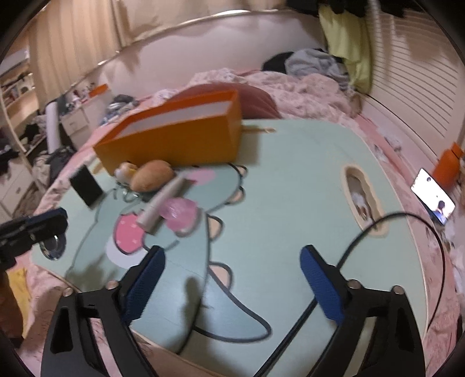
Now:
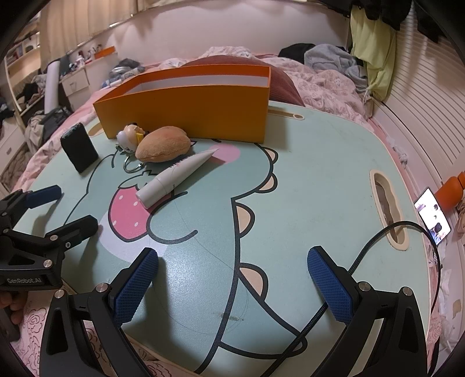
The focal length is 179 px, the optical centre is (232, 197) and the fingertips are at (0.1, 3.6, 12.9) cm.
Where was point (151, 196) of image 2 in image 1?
[145, 218]
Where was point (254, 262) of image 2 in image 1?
[222, 260]
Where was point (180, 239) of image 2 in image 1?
[166, 248]
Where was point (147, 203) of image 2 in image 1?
[143, 224]
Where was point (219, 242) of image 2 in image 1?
[194, 248]
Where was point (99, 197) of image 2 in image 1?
[106, 223]
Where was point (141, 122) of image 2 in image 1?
[134, 159]
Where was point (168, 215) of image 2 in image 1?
[157, 231]
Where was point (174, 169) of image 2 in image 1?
[160, 195]
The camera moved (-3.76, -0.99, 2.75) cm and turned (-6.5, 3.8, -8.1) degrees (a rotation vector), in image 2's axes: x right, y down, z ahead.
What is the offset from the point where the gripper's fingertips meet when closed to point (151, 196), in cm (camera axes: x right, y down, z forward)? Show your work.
Match in image 1: (145, 218)
Lens distortion: too large to triangulate
Depth: about 13.3 cm
Right of the camera: about -6.4 cm
Down from the camera: about 0.0 cm
From the fingertips = (right, down, depth) - fingertips = (-6.4, 0.0, 13.3) - (0.1, 3.6, 12.9) = (-6.5, -3.6, 0.4) cm
If I closed now, would that point be between the fingertips? no
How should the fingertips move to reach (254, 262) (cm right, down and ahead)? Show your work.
Match in image 1: (222, 260)
Lens distortion: small
With the camera's turn undone = (222, 260) rotated by (6.5, -3.8, 8.1) degrees = (203, 236)
Parallax in x = 203 - 254 = -51 px
Pixels from centre = 203 - 232 = -29 px
Depth = (focal length * move right - pixels from centre * move ahead) / parallax = (179 * (-3.76) - (-29) * 2.75) / (-51) = (-673.04 - (-79.75)) / (-51) = -593.29 / (-51) = 11.6 cm
Right of the camera: about 1.5 cm
Down from the camera: about 4.4 cm
From the fingertips = (right, down, depth) - fingertips = (1.5, 4.4, 11.6) - (0.1, 3.6, 12.9) = (1.4, 0.8, -1.3) cm
If I closed now, would that point be between the fingertips? yes
